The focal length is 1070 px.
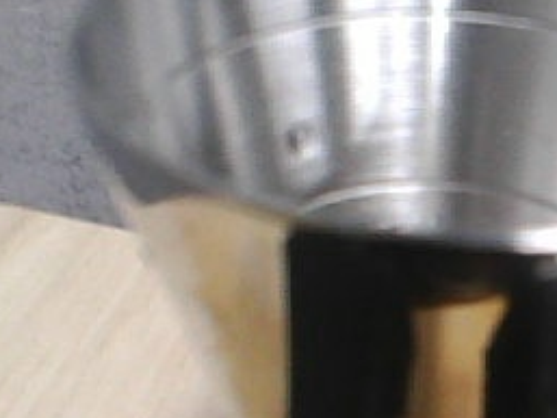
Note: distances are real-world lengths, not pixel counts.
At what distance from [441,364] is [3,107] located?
373mm

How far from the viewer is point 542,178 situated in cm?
11.6

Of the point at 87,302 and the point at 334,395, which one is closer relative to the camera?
the point at 334,395

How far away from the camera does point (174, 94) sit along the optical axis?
0.332 ft

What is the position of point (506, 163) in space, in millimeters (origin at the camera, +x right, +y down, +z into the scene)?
(25, -5, 118)

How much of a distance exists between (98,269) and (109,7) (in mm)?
218

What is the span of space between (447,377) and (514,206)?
0.060 m

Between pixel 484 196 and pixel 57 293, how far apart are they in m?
0.196

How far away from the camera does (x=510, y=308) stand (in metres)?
0.057

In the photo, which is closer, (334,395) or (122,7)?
(334,395)

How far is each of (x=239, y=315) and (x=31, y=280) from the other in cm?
24.2

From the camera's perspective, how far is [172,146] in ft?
0.327

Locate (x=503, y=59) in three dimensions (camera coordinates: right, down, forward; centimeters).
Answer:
(2.4, -1.6, 11.4)

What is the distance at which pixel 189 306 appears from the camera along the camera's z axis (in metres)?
0.075

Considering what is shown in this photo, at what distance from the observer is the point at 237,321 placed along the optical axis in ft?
0.221

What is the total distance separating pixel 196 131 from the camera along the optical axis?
0.342 ft

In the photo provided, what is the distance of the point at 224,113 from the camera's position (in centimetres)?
10.8

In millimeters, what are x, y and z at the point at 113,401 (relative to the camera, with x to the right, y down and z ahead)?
(-38, 46, 263)

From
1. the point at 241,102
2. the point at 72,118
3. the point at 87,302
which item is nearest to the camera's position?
the point at 241,102

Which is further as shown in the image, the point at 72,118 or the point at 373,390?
the point at 72,118

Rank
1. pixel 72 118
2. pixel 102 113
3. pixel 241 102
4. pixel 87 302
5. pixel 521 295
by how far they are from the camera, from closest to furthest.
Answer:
pixel 521 295, pixel 102 113, pixel 241 102, pixel 87 302, pixel 72 118

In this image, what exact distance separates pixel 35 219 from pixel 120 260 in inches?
1.21

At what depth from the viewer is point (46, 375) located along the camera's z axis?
0.269 meters
